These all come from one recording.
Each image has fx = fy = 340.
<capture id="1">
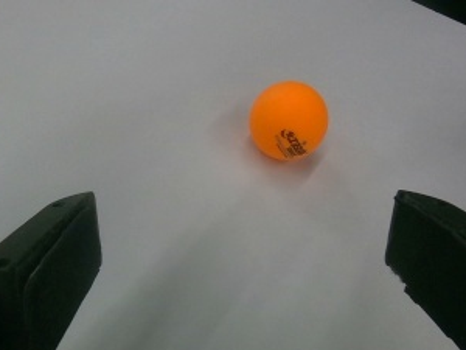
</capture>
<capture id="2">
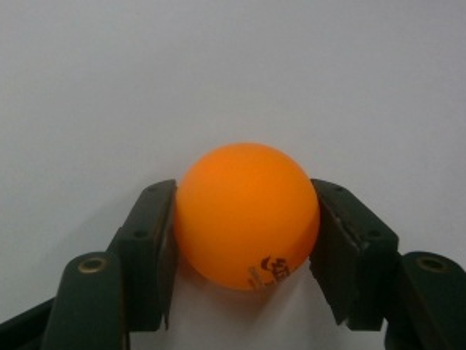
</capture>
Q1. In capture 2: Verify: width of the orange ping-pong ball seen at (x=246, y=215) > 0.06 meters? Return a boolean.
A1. False

